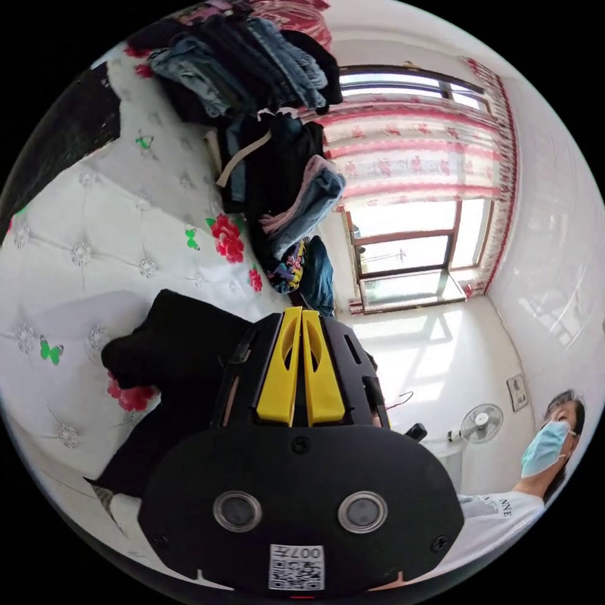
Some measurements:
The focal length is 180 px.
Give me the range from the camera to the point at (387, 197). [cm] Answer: Close to 152.5 cm.
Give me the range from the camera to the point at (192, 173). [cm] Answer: Close to 33.4 cm.
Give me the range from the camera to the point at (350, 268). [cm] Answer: Close to 227.2 cm.
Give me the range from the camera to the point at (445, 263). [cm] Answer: Close to 224.4 cm.
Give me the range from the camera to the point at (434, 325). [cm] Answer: Close to 216.5 cm.
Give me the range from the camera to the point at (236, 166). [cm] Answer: Close to 39.5 cm.
